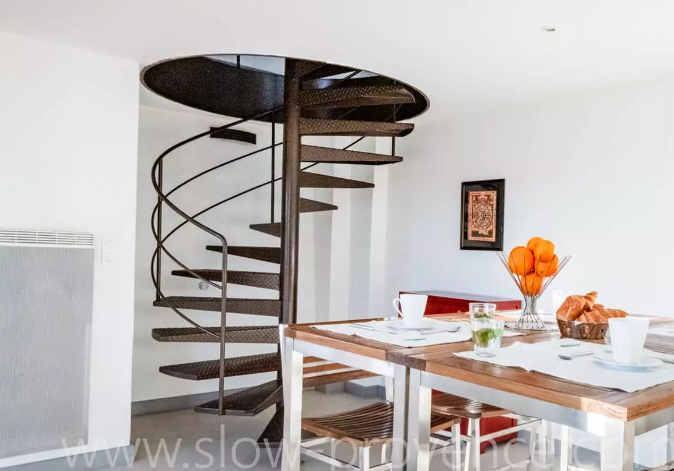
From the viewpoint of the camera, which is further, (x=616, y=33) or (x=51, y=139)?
(x=51, y=139)

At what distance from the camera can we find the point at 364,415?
2.30 m

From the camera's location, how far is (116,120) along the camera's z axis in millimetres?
3916

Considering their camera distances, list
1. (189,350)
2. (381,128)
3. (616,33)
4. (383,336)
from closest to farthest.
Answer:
(383,336) < (616,33) < (381,128) < (189,350)

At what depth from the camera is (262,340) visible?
411 centimetres

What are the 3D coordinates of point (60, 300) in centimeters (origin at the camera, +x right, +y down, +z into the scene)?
(-155, 38, 372)

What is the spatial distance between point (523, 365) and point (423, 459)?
332mm

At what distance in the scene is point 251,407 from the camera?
3793mm

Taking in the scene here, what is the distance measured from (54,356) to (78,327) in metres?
0.20

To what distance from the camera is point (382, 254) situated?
5498 mm

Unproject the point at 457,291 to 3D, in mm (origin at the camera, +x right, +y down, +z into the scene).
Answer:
(948, 439, 4673)

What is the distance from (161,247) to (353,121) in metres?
1.53

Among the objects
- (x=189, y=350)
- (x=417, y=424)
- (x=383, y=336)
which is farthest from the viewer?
(x=189, y=350)

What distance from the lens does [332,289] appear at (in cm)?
559

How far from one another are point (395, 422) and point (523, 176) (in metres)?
3.17

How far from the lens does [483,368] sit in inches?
52.8

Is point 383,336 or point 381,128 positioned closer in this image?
point 383,336

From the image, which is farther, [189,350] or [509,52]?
[189,350]

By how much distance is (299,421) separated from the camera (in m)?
1.93

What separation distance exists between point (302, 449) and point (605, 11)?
221 cm

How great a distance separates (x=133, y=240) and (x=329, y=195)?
225cm

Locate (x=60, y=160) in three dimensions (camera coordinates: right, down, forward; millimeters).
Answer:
(-1551, -420, 3750)

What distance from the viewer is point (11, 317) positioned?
360cm
